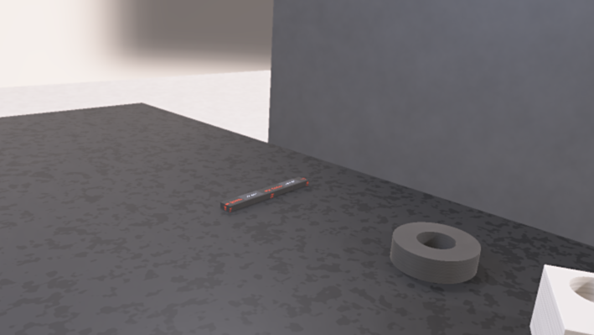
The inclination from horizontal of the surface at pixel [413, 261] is 90 deg.
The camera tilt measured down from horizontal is 18 deg.
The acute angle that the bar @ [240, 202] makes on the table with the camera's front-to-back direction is 40 deg.
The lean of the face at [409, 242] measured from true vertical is 90 deg.
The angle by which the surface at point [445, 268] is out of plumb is 0 deg.
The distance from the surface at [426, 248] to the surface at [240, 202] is 7.4 inches.
